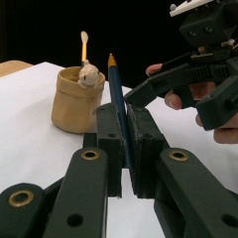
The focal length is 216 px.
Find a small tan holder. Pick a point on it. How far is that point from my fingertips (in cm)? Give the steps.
Where the fingertips would meet: at (117, 133), depth ≈ 11.4 cm
Small tan holder: at (75, 105), depth ≈ 29.8 cm
Forward = object depth − fingertip depth = 29.8 − 11.4 = 18.4 cm
Right of the fingertips ≈ -4.2 cm
Down from the fingertips ≈ -2.6 cm
Straight-line distance = √(forward² + right² + down²) = √(18.4² + (-4.2)² + (-2.6)²) = 19.1 cm
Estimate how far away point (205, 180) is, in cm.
6.2
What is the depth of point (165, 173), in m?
0.070
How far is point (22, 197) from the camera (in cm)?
6.1
